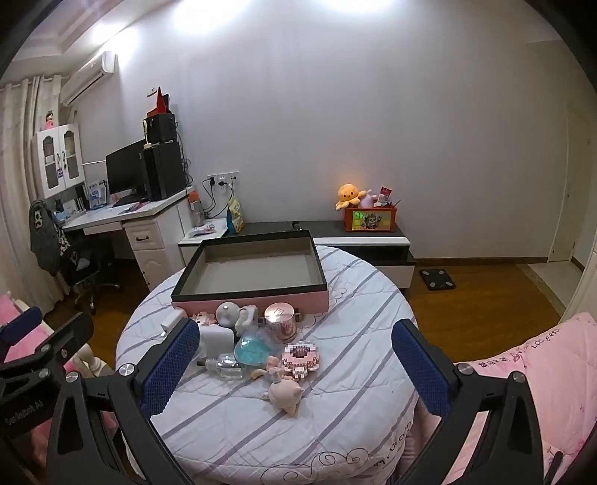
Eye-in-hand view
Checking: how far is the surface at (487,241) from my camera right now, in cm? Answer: 153 cm
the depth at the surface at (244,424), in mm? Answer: 216 mm
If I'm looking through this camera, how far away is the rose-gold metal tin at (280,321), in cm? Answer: 32 cm
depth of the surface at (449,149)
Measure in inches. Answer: 49 in
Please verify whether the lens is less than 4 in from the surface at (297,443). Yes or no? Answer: no
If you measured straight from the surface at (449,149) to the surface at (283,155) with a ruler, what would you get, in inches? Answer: 48 in
